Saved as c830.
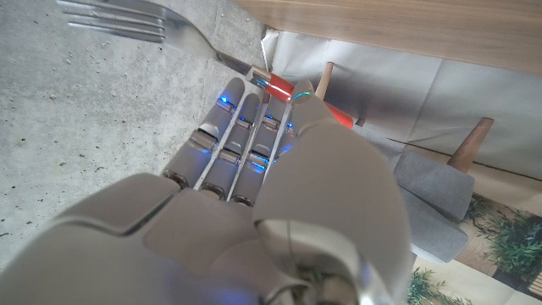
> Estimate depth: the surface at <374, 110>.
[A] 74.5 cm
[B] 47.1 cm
[B]
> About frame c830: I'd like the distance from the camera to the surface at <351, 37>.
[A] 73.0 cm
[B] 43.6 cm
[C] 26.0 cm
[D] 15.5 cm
[B]
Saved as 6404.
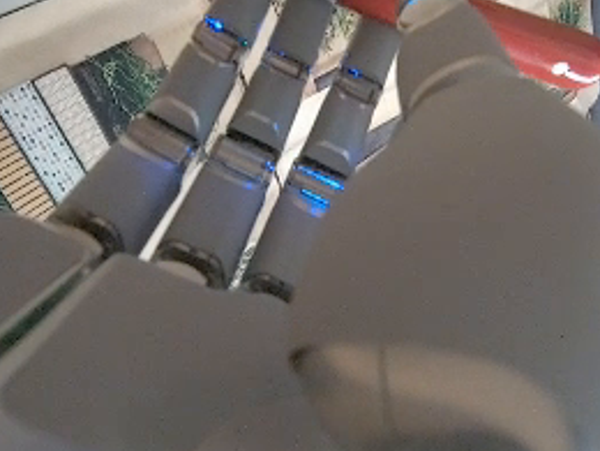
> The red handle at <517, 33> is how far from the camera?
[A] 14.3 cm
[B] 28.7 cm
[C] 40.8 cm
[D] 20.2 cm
[A]
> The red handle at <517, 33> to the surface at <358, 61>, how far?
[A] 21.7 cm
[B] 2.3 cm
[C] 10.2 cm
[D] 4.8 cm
[D]
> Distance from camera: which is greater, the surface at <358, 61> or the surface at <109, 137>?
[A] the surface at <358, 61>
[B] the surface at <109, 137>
[B]
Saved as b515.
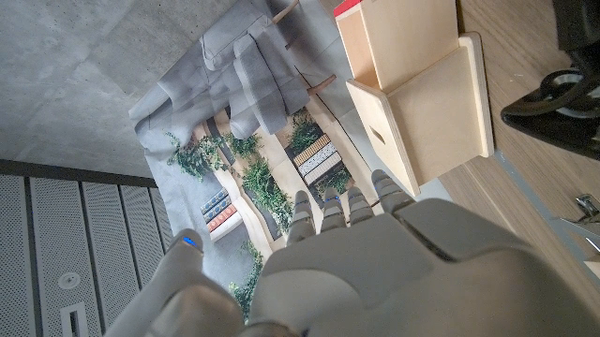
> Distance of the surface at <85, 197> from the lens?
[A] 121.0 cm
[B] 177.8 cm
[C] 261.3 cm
[A]
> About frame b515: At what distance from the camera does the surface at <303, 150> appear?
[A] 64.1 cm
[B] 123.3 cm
[A]
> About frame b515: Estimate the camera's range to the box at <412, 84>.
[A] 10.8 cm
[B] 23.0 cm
[B]
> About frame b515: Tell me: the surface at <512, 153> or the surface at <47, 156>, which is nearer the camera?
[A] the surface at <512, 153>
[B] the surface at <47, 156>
[A]
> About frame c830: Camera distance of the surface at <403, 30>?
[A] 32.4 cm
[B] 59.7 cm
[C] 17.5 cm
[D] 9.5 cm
[A]
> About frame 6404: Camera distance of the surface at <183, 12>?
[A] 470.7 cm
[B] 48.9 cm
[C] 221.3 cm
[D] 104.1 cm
[B]
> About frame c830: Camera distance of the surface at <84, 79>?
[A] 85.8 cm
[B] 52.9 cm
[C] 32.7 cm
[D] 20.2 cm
[C]
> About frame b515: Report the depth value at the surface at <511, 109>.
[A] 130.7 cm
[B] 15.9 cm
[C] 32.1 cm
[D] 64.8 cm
[B]
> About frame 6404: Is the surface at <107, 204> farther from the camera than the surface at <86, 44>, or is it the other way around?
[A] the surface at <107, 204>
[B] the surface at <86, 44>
[B]
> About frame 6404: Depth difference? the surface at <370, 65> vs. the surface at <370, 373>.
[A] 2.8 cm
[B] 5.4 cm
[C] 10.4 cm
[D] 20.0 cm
[C]
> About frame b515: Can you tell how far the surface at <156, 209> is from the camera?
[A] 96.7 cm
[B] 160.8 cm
[B]
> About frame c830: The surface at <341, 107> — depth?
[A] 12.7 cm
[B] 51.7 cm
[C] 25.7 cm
[B]
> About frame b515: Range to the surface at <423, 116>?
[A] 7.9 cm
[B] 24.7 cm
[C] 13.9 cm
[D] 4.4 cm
[B]
